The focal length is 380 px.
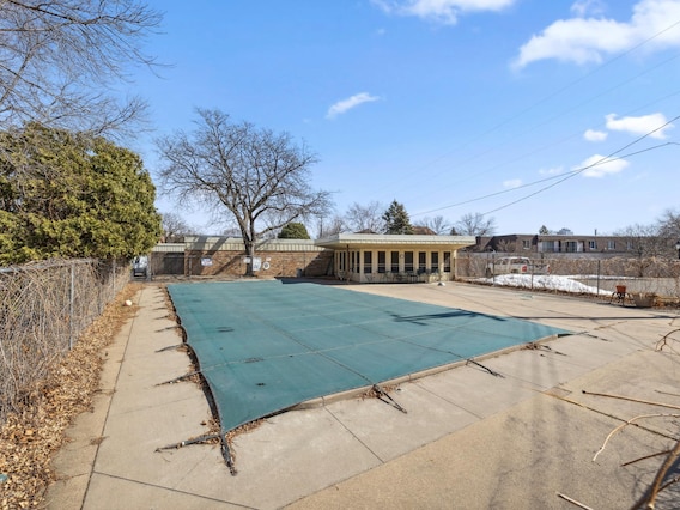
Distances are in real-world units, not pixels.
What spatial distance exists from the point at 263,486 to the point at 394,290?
48.1 feet

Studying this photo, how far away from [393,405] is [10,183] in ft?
29.8

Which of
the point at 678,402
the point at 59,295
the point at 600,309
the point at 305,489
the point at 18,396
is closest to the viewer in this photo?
the point at 305,489

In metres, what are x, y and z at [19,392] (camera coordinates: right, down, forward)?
(-3.19, 1.36, 3.74)

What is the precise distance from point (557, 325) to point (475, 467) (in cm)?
697

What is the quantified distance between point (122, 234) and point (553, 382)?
35.9 ft

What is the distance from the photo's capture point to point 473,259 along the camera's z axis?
24.8 meters

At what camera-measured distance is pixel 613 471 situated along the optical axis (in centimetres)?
315

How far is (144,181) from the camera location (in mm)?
15232

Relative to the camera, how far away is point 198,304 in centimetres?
1176

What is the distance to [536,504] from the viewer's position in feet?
9.08

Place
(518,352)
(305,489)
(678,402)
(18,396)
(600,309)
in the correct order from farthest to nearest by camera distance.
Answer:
(600,309) → (518,352) → (678,402) → (18,396) → (305,489)

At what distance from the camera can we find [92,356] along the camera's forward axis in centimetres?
623

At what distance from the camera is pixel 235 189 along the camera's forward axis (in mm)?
26420

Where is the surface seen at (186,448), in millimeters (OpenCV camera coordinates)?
(-1420, 1783, 3465)

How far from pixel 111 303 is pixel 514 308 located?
12334 millimetres

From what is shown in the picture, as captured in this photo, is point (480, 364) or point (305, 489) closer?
point (305, 489)

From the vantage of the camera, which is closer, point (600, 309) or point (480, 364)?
point (480, 364)

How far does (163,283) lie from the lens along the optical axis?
21170mm

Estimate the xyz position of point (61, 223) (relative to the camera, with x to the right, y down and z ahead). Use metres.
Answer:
(-6.46, -0.74, 8.71)

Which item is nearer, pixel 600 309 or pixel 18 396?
pixel 18 396

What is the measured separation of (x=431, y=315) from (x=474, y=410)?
5.59 metres

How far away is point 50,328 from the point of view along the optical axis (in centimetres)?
470
